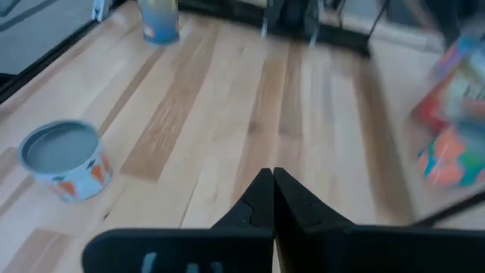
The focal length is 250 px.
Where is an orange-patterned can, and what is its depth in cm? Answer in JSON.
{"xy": [63, 158], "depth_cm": 23.5}
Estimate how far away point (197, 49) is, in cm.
46.9
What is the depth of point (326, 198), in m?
0.31
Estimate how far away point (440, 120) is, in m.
0.33
